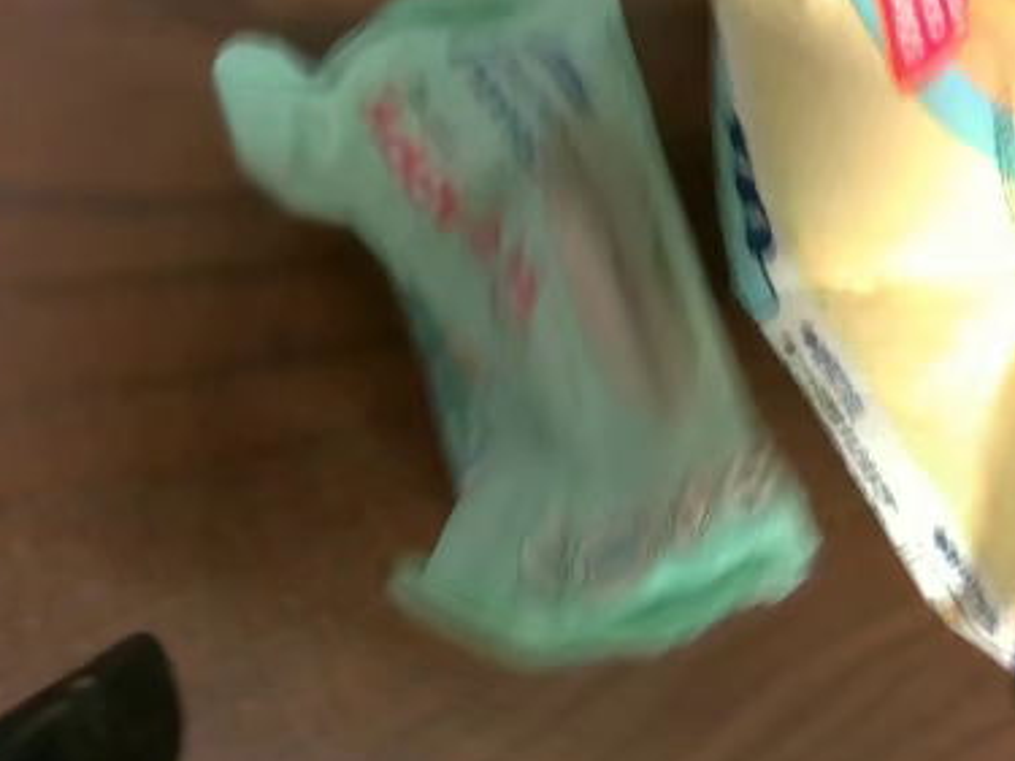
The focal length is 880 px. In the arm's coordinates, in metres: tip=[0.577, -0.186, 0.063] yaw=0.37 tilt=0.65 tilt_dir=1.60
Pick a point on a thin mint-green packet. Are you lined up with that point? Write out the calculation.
Thin mint-green packet: at (458, 139)
Where the gripper would land if it went straight down: (512, 647)
Offset right in the picture ~ -0.011 m
Offset up in the picture ~ 0.077 m
Picture right, in the arm's axes = (cos(yaw), sin(yaw)) = (cos(0.37), sin(0.37)) = (0.932, 0.362)
Picture up, in the arm's axes = (-sin(yaw), cos(yaw)) = (-0.362, 0.932)
Move = offset right * picture right + offset up * picture up = -0.011 * (0.932, 0.362) + 0.077 * (-0.362, 0.932) = (-0.038, 0.068) m
New position = tip + move = (0.577, -0.186) + (-0.038, 0.068) = (0.539, -0.118) m
Length of the move = sqrt((-0.038)**2 + 0.068**2) = 0.078 m
Lined up (within 0.02 m)? 0.078 >= 0.02, so no
